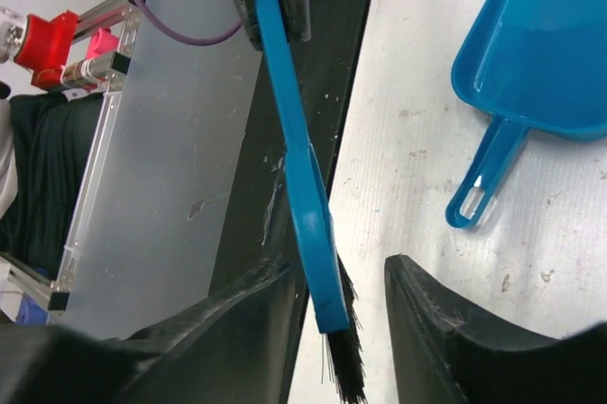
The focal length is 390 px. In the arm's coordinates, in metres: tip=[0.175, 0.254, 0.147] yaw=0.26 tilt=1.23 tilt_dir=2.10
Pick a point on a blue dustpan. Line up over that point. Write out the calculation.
Blue dustpan: at (579, 63)
Where the gripper would land: (466, 288)
Gap right in the picture ≈ 0.086 m
Gap up in the picture ≈ 0.131 m
Picture right, in the arm's axes = (cos(yaw), sin(yaw)) = (cos(0.26), sin(0.26)) = (0.966, 0.257)
Picture up, in the arm's axes = (-sin(yaw), cos(yaw)) = (-0.257, 0.966)
Move = gap right × picture right + gap up × picture up = 0.086 × (0.966, 0.257) + 0.131 × (-0.257, 0.966) = (0.049, 0.149) m
Goal = tip + move = (0.175, 0.254) + (0.049, 0.149) = (0.224, 0.403) m
Length of the move = √(0.049² + 0.149²) = 0.157 m
Already lined up (within 0.02 m)? 0.157 ≥ 0.02, so no
